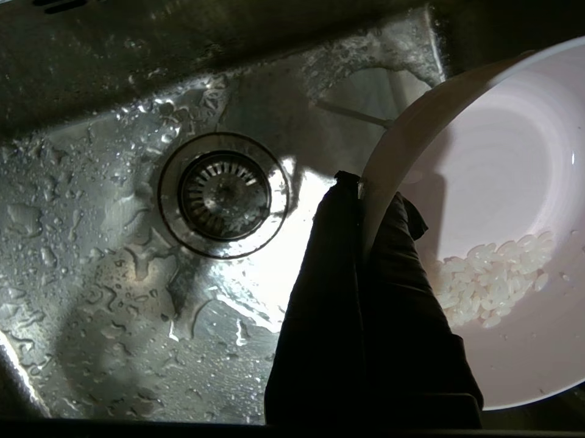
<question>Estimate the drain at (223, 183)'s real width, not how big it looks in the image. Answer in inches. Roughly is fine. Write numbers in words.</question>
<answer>Five inches</answer>
